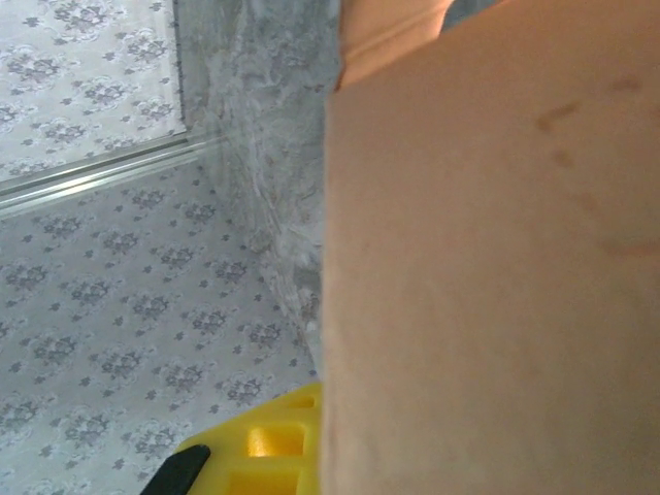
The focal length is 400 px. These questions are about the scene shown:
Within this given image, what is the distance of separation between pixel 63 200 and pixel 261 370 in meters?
0.409

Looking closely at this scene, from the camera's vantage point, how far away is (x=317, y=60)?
0.274 metres

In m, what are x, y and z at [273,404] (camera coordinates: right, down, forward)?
(-0.011, 0.031, 0.078)

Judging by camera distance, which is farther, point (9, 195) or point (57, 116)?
point (9, 195)

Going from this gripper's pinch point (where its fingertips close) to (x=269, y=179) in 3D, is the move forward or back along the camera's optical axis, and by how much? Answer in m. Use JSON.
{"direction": "forward", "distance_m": 0.339}

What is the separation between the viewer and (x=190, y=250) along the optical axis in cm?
64.5

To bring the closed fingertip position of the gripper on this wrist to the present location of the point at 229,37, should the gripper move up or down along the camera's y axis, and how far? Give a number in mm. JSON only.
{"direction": "up", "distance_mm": 233}

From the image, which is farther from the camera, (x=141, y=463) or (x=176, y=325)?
(x=176, y=325)

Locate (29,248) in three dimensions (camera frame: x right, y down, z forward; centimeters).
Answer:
(-44.4, 0.0, 58.5)

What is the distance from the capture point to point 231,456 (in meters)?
0.061

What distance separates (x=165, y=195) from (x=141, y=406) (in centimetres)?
33.2

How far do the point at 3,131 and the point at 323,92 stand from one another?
47.9 centimetres

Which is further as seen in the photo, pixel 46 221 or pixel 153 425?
pixel 46 221

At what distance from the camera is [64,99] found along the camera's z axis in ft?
1.705

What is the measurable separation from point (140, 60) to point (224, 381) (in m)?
0.453

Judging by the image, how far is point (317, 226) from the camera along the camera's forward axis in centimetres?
37.6

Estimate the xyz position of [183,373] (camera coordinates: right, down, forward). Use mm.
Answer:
(-211, 179, 570)

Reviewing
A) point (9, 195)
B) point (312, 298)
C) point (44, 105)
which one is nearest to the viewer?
point (312, 298)

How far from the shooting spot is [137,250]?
2.051 feet

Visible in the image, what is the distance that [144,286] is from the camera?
60.5cm

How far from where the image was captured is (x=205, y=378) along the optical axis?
1.881ft

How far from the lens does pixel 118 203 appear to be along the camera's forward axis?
0.647 metres

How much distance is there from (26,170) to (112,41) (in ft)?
0.820

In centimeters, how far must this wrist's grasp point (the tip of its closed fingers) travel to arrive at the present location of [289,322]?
50.3

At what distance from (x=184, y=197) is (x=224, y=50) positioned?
33.6 centimetres

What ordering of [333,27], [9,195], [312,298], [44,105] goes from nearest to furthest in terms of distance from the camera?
[333,27] < [312,298] < [44,105] < [9,195]

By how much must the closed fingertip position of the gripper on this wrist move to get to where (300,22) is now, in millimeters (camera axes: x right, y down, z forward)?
(-22, -188, 177)
